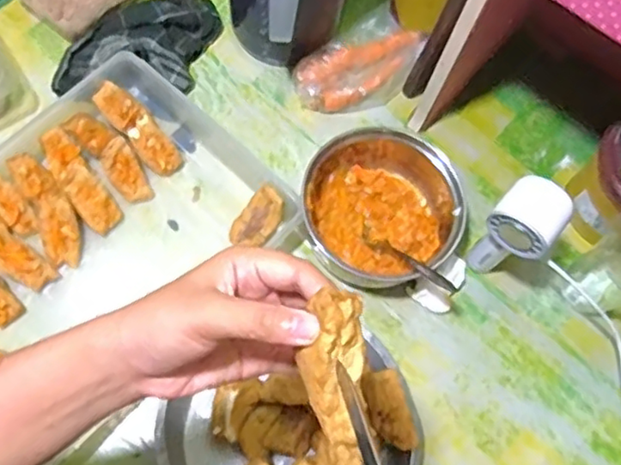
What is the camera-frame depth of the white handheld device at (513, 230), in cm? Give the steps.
Edges: (547, 179), (483, 273)
Real span across the line of sight ≈ 11.3 cm
Span in pixels = √((547 - 483)² + (273 - 179)²) = 114 px
Focal length ≈ 630 px
Depth = focal length × real span / span in pixels = 630 × 11.3 / 114 = 62.4 cm
